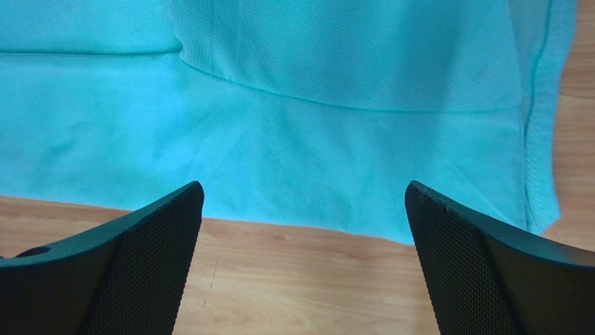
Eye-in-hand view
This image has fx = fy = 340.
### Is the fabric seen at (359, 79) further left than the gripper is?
no

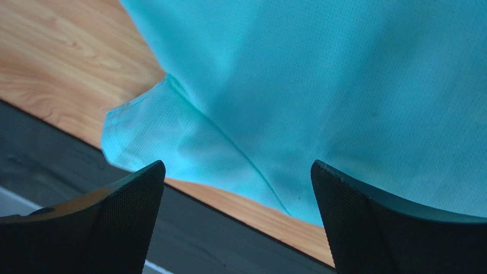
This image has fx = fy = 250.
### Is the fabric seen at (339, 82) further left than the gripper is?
no

